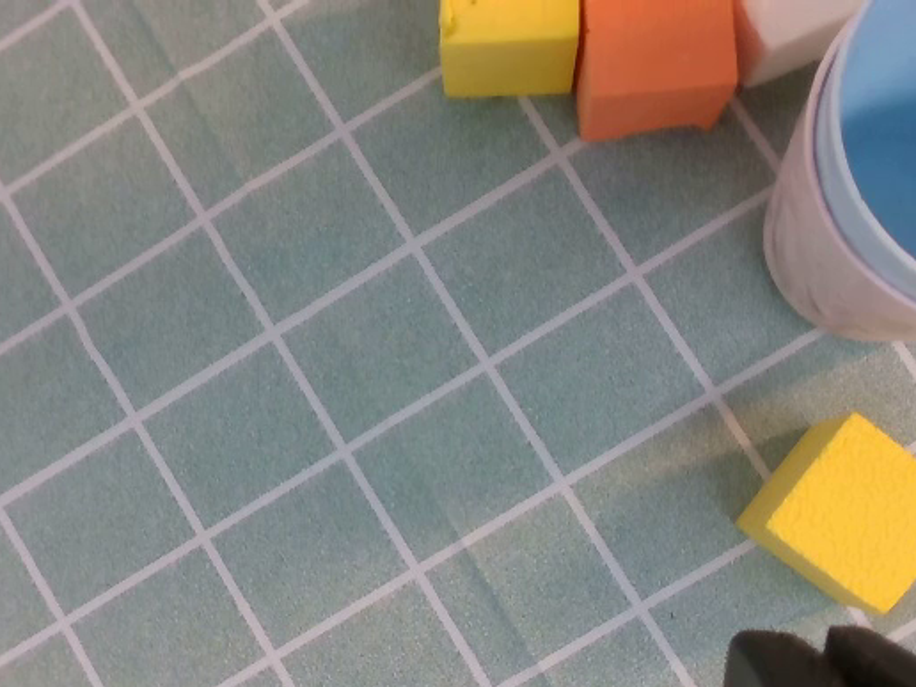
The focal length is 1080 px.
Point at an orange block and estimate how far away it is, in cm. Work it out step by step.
Location: (659, 57)
Endpoints: (581, 70), (735, 70)
Apparent size = 735 − 581 = 154 px
Actual size ≈ 3.9 cm
Depth = focal length × actual size ÷ apparent size = 1080 × 3.9 ÷ 154 = 27.4 cm
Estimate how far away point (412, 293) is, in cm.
31.9
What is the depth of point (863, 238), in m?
0.209
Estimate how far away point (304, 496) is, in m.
0.315
